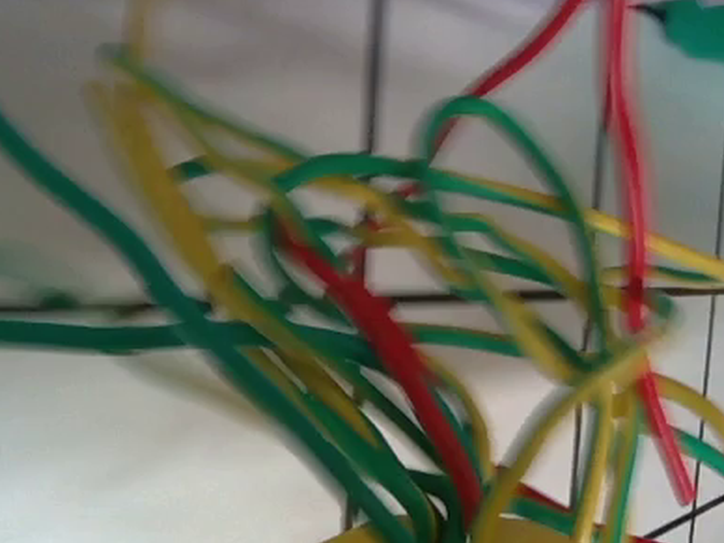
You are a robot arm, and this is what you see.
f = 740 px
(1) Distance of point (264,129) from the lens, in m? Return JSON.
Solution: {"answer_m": 0.158}
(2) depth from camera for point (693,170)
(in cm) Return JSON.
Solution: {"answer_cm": 28.4}
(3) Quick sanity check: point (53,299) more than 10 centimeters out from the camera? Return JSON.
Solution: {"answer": true}
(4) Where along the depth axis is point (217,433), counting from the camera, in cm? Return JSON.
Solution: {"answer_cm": 15.7}
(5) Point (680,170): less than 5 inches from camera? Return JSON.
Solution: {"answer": false}
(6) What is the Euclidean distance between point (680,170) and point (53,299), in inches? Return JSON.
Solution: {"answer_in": 9.1}
